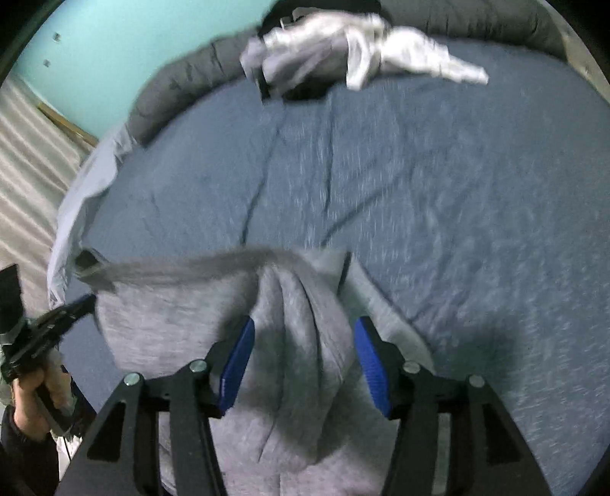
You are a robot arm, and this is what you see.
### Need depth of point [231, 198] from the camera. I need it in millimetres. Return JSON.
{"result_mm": 349}

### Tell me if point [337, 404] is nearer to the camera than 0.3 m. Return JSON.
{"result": true}

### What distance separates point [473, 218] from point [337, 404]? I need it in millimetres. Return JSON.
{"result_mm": 219}

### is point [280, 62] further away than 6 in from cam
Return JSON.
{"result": true}

